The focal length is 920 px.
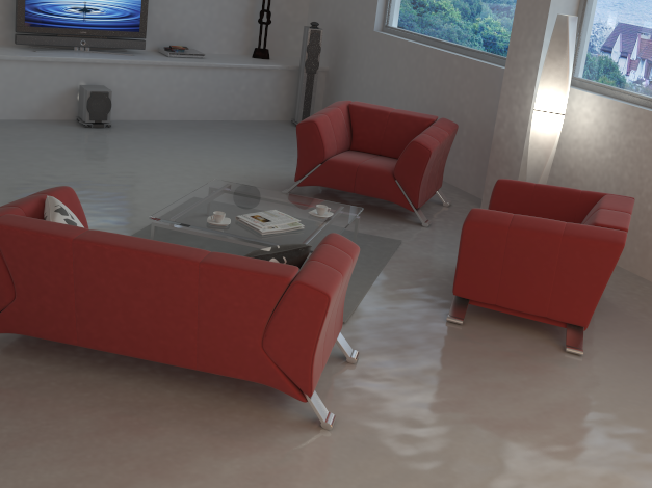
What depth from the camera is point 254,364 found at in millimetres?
4233

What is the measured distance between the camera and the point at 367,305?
571 centimetres

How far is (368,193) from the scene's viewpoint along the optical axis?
7426mm

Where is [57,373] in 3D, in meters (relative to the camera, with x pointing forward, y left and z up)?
(4.46, 1.29, -0.62)

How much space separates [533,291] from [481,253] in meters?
0.37

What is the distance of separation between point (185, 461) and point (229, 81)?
6775 millimetres

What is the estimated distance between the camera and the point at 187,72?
9819 mm

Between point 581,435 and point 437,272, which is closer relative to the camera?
point 581,435

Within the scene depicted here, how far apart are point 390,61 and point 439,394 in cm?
545

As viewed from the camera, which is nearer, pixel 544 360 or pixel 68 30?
pixel 544 360

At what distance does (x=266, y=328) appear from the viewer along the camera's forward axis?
415 cm

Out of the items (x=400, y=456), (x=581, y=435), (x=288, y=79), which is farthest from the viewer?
(x=288, y=79)

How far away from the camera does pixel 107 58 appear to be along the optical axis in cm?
933

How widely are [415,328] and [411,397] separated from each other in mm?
849

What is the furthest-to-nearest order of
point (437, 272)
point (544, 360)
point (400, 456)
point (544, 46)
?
point (544, 46) → point (437, 272) → point (544, 360) → point (400, 456)

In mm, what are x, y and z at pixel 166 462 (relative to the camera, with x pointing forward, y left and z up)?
(3873, 659, -904)

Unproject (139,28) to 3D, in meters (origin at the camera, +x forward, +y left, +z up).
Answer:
(9.76, 2.00, 2.31)

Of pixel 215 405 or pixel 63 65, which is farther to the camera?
pixel 63 65

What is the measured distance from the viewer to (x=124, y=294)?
13.8 ft

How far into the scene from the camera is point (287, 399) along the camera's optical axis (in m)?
4.50

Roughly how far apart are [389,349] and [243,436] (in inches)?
50.3

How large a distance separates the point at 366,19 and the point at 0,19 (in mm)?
3804

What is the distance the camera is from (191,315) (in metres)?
4.17
